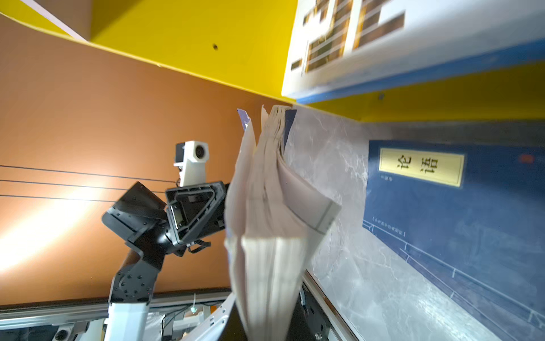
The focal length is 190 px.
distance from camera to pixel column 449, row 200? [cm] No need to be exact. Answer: 20
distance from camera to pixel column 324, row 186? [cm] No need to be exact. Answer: 43
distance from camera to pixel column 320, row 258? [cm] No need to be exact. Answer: 41
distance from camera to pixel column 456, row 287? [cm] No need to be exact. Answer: 20
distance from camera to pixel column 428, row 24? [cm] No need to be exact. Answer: 10
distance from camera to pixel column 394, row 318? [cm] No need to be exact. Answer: 26
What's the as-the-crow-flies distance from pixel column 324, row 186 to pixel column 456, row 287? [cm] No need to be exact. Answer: 25
